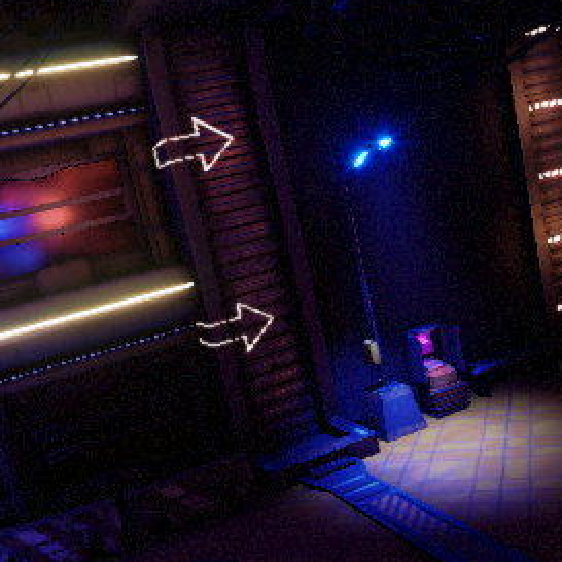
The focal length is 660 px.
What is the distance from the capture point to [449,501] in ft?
36.1

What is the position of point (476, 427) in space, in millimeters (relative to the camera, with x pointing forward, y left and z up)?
(13949, -4030, -3123)

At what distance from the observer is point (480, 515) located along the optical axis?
407 inches

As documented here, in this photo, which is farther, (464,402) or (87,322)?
(464,402)

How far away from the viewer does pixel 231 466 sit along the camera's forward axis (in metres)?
12.5

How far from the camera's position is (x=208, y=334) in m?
13.8

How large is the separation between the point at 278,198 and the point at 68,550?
26.7 ft

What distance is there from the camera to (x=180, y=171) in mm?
13344

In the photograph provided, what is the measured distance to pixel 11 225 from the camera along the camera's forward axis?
1352 centimetres

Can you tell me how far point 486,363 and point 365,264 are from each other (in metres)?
3.68

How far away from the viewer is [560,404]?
14.3m

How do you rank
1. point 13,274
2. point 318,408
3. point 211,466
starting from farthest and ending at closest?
point 318,408 > point 13,274 > point 211,466

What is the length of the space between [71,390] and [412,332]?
25.3ft

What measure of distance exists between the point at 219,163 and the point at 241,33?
2.60 metres

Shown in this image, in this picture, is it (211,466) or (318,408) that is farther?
(318,408)

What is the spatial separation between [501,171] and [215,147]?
24.8ft

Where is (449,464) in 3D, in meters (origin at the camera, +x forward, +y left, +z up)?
(12.42, -3.12, -3.50)

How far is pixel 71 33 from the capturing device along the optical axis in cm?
1380

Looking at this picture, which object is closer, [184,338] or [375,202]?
[184,338]

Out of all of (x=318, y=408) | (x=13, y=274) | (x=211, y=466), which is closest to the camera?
(x=211, y=466)

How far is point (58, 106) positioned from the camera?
12965 millimetres

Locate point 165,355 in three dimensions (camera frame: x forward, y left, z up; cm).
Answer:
(1455, 265, -171)

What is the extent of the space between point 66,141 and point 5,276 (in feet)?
10.2
